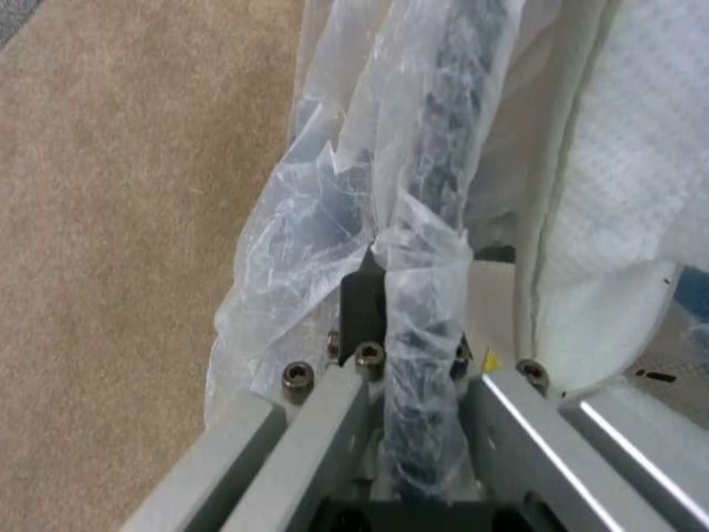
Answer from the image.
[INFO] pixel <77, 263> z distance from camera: 39.9cm
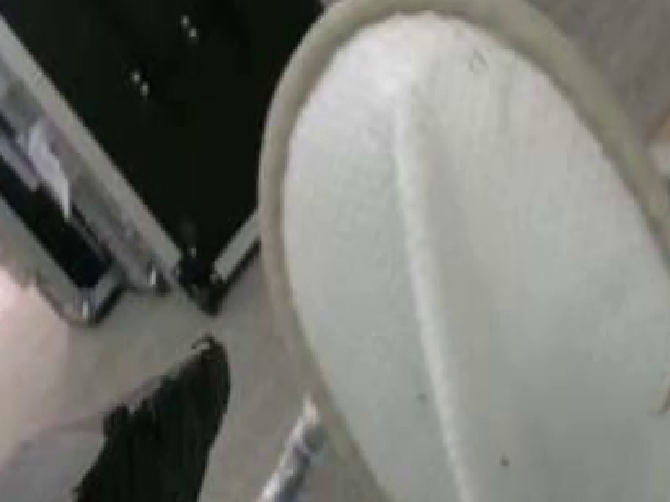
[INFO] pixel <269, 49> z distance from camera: 152.5cm
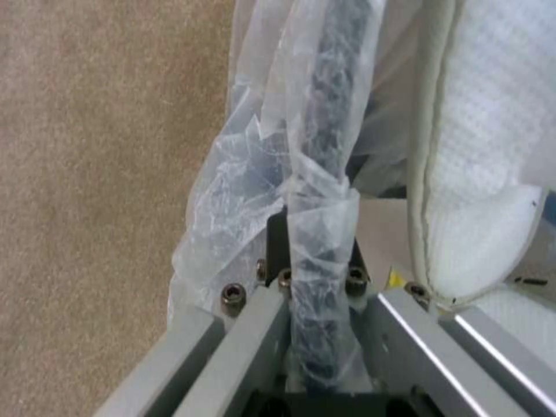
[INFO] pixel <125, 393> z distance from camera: 6.0cm
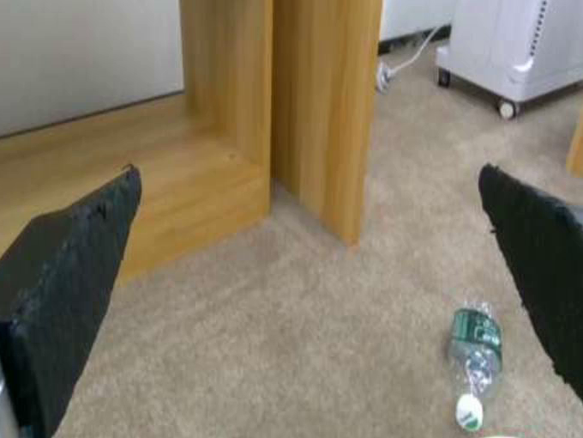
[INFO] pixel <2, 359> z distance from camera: 6.8cm
